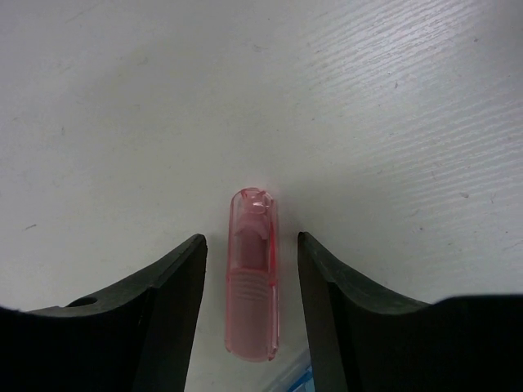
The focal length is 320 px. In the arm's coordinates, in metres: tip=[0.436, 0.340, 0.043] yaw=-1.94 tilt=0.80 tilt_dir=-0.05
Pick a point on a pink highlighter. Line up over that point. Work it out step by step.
Pink highlighter: at (252, 273)
Going straight down, the gripper lands at: (251, 240)
Error right in the image ≈ 0.001 m
Error up in the image ≈ -0.015 m
Image right, in the arm's axes = (cos(yaw), sin(yaw)) = (cos(-1.94), sin(-1.94)) = (-0.361, -0.933)
Image up, in the arm's axes = (-sin(yaw), cos(yaw)) = (0.933, -0.361)
Move = error right * image right + error up * image up = 0.001 * (-0.361, -0.933) + (-0.015) * (0.933, -0.361) = (-0.014, 0.004) m
Goal = tip + move = (0.436, 0.340) + (-0.014, 0.004) = (0.422, 0.344) m
Distance to move = sqrt((-0.014)^2 + 0.004^2) = 0.015 m
Lined up before the move (within 0.02 m)? 0.015 < 0.02, so yes
